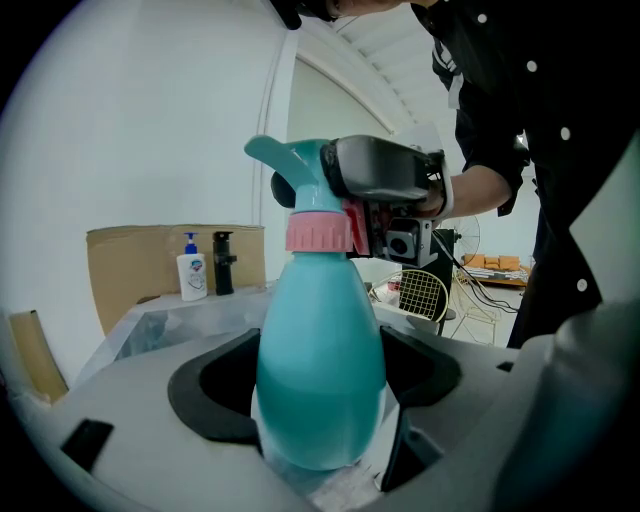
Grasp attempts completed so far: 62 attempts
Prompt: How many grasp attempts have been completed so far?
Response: 62 attempts

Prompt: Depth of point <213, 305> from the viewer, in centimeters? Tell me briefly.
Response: Around 32.0 cm.

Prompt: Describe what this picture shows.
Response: A fisheye view shows a teal spray bottle between black gripper jaws, with a person in a dark buttoned shirt reaching in from the right and a cardboard panel and small bottles behind.

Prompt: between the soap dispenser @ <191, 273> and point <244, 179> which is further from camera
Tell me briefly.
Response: That would be point <244, 179>.

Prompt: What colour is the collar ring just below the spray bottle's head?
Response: Pink

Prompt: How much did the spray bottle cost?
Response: The photo can't tell us its price.

